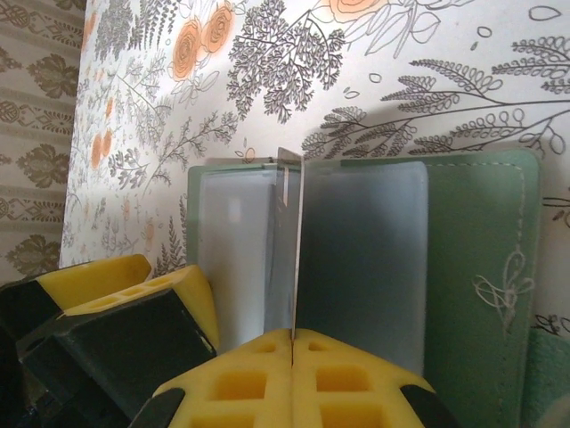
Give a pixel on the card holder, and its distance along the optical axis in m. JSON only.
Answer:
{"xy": [481, 267], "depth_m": 0.089}

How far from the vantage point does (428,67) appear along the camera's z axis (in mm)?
105

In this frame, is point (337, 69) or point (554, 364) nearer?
point (554, 364)

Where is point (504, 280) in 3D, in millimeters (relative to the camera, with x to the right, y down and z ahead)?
(54, 16, 85)

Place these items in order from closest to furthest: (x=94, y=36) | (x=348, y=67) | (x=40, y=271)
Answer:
(x=348, y=67)
(x=94, y=36)
(x=40, y=271)

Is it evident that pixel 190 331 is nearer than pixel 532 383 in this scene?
No

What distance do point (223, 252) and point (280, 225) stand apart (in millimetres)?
45

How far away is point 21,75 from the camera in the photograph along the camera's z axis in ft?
1.676

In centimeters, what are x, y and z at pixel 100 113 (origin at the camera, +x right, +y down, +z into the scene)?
(-21.3, -11.3, 39.1)

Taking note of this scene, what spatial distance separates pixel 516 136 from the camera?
86 mm

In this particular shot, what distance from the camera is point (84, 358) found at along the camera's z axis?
0.356 feet

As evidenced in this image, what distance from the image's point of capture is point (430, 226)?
9.9 cm

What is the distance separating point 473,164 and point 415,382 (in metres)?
0.059

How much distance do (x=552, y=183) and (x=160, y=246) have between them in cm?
21.9

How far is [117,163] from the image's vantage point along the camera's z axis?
0.328 m

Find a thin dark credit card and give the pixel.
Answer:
(295, 250)

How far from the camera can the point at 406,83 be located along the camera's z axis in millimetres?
110

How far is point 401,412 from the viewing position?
0.056 meters

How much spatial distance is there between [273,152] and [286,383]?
0.359ft
